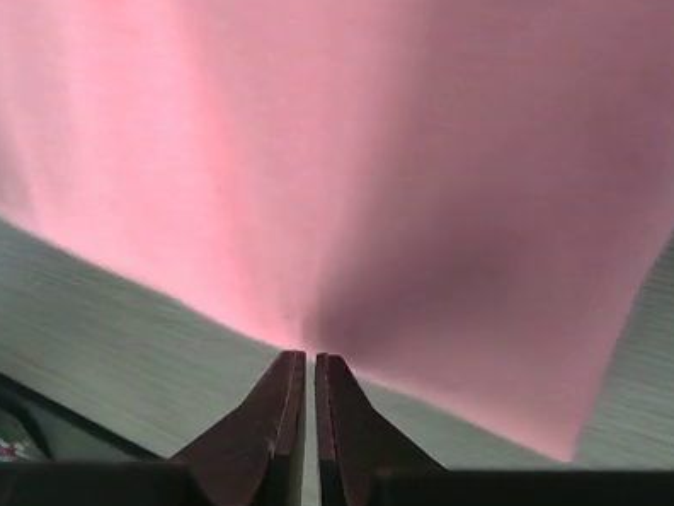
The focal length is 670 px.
### Give me the direct distance from point [485, 377] to point [60, 235]. Use m.
0.123

### Pick the nearer of point [148, 343] and point [126, 57].
point [126, 57]

### In this image, is point [538, 230] over 0.2 m away from the camera? Write 1 for yes and 0 for no.
0

### Tell me the distance from the viewpoint to point [191, 12]. Use m.
0.128

### How far is point [419, 346] from where the picture was taken? Use m.
0.146

### For this image, determine the depth of point [60, 235]. Use m.
0.187

### How far away from the viewer does point [485, 377] sit? Use m.
0.142

### Point [148, 343] is how far from point [191, 12]? Use m.
0.176

